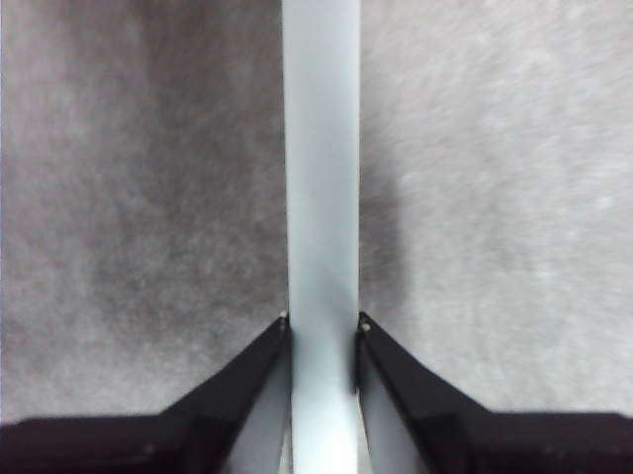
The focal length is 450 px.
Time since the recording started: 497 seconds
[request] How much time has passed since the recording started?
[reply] 497 seconds
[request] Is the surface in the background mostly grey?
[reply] Yes, it is
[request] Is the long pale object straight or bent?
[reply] The long pale object is straight.
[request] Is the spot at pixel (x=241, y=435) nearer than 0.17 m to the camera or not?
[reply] Yes.
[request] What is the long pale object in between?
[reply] Two dark gripper fingers
